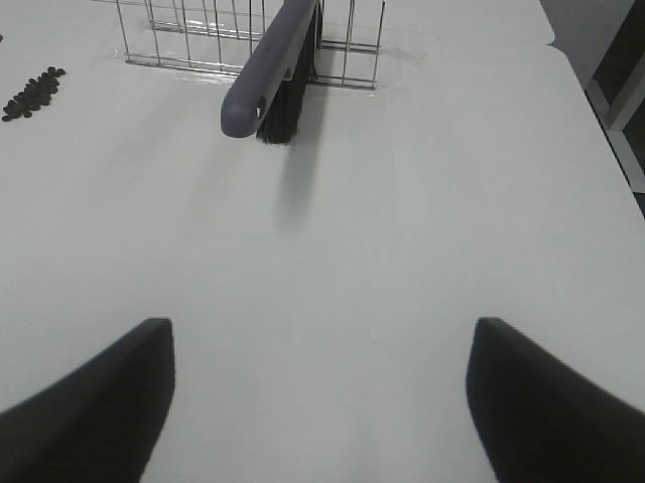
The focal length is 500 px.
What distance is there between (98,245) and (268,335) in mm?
167

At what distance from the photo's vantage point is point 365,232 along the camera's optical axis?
0.452m

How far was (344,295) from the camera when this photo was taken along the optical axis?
16.01 inches

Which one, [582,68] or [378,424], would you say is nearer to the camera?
[378,424]

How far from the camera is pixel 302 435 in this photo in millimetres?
333

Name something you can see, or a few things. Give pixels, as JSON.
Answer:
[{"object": "wire rack", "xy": [201, 34]}]

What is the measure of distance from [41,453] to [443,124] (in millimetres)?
546

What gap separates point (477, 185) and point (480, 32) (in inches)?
12.30

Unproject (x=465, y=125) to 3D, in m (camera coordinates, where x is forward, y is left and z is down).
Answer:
(0.565, -0.159, -0.111)

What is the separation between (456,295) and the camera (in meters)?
0.414

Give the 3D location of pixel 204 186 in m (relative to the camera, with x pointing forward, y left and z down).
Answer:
(0.477, 0.112, -0.036)

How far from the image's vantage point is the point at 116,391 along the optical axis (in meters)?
0.088

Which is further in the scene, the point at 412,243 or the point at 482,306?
the point at 412,243

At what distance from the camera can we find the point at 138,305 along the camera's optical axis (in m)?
0.388

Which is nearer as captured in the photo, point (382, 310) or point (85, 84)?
point (382, 310)

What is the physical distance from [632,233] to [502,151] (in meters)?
0.145

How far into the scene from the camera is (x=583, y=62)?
43.54 inches

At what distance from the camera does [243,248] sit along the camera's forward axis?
432mm
